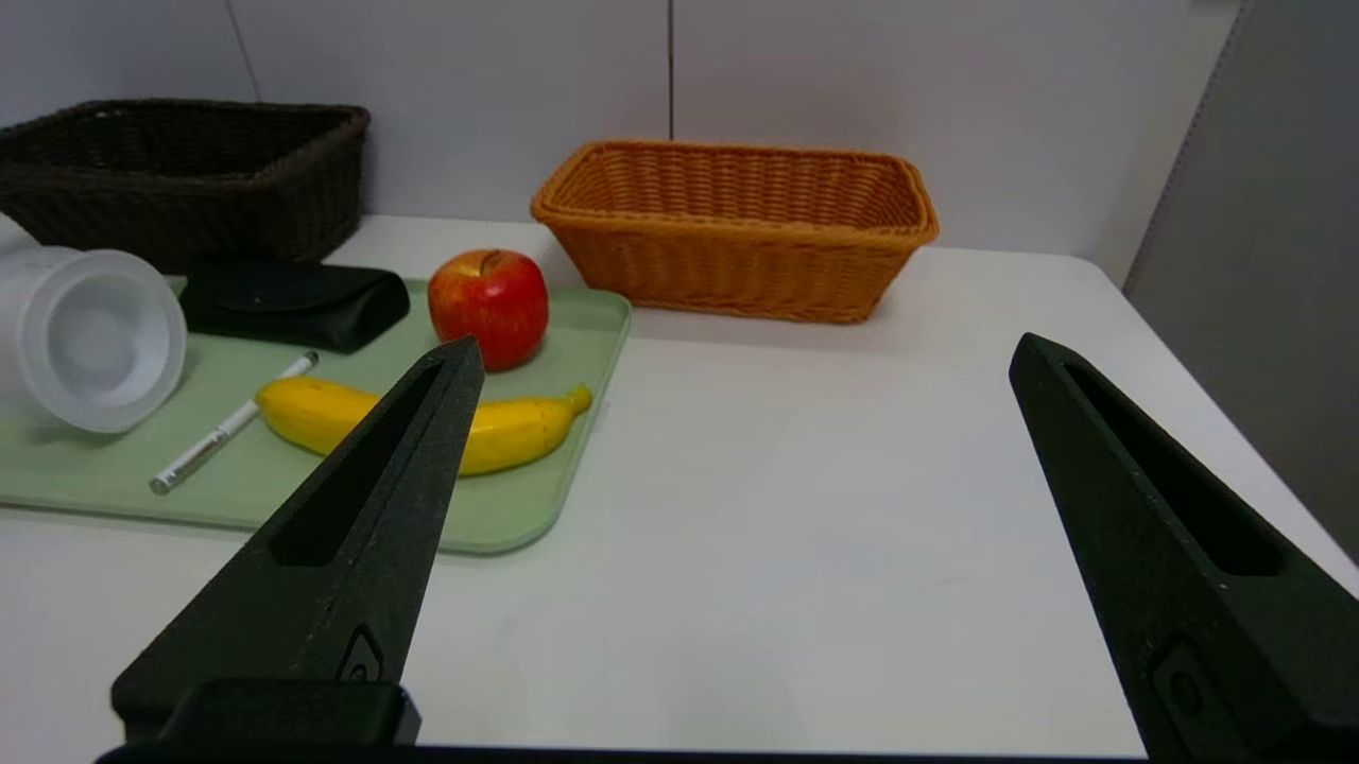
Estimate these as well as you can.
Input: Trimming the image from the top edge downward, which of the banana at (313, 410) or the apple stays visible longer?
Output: the banana
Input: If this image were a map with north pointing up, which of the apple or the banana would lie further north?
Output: the apple
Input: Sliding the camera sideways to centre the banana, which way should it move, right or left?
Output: left
